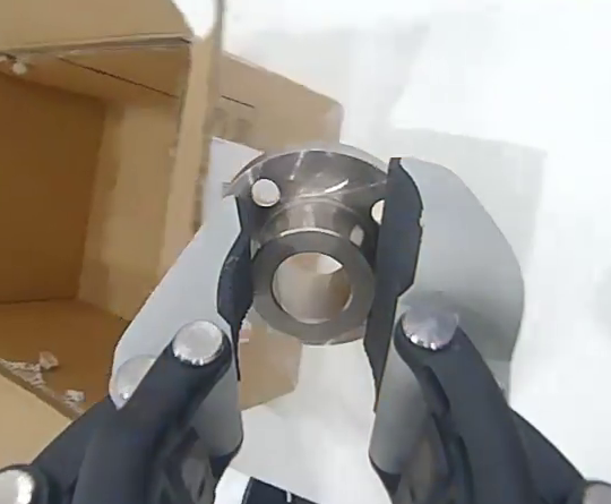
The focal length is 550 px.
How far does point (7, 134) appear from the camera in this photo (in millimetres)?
504

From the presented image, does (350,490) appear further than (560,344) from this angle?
Yes

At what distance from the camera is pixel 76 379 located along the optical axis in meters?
0.390

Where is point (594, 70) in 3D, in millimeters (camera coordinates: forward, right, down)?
(320, 175, -110)

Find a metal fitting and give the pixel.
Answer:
(306, 298)

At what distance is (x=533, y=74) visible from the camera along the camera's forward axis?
341 millimetres

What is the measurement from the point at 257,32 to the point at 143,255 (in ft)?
0.799

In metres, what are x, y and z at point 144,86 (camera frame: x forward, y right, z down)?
(0.459, -0.144, -0.140)

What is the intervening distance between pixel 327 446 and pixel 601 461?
0.647 ft

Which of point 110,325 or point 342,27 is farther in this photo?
point 110,325

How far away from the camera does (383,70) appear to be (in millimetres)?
402

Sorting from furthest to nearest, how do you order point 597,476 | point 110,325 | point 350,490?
point 110,325
point 350,490
point 597,476

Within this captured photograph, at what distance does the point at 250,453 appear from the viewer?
0.475 meters

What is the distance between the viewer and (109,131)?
0.577 meters

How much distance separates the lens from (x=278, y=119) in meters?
0.363

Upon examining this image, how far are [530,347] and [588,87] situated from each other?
0.547ft

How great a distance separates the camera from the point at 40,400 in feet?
1.152

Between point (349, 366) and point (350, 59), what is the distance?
9.41 inches
